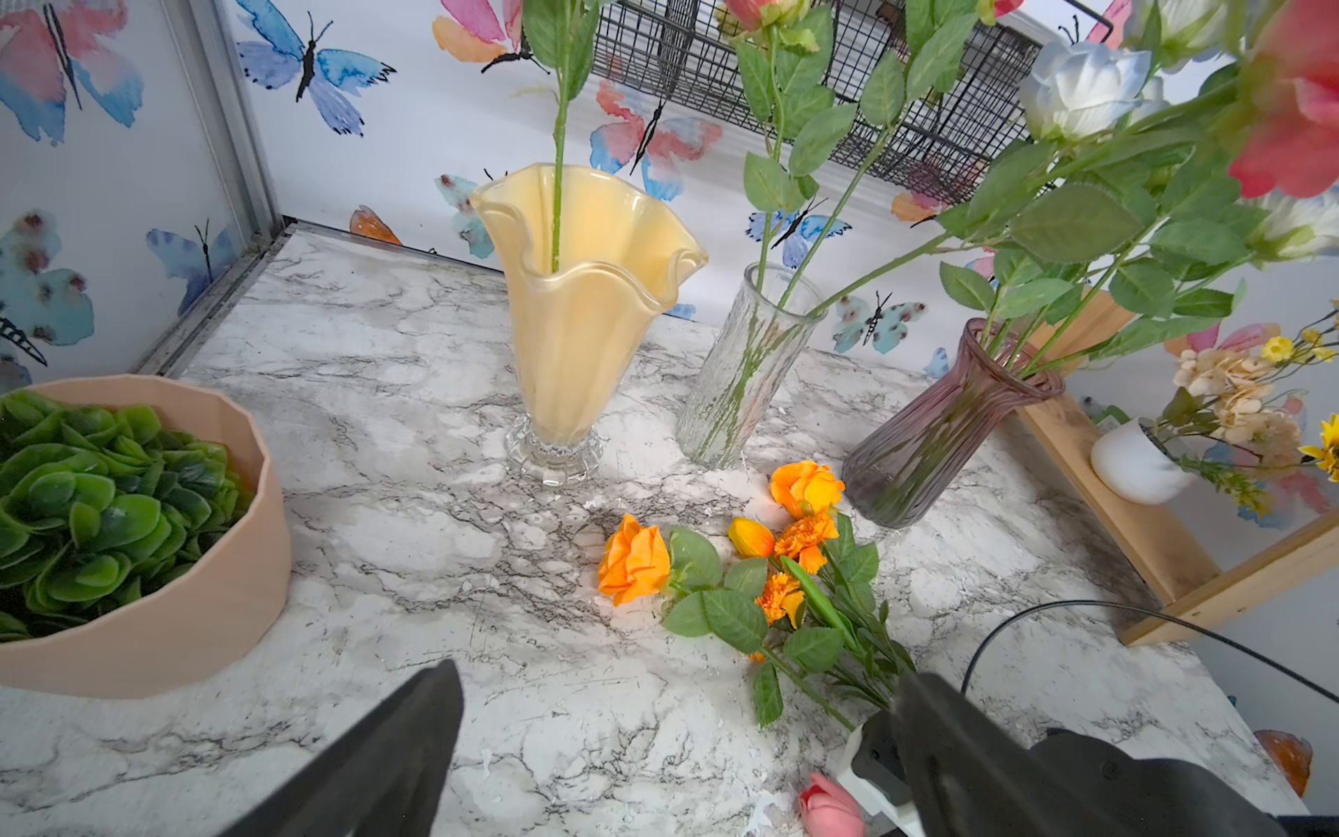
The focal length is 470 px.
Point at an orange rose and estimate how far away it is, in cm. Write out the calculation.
Location: (634, 568)
Edge pixels: (605, 552), (667, 579)
Apparent size = √((667 - 605)² + (579 - 552)²) = 68 px
Actual size ≈ 5.3 cm
Depth = focal length · actual size / apparent size = 470 · 5.3 / 68 = 36.6 cm
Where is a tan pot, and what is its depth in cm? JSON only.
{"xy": [164, 640], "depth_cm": 22.5}
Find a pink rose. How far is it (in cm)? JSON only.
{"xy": [830, 809], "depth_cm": 31.3}
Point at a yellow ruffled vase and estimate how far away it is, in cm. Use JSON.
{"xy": [583, 312], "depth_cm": 28.3}
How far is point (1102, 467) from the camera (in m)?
0.607
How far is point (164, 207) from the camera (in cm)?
42.3
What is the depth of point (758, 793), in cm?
33.2
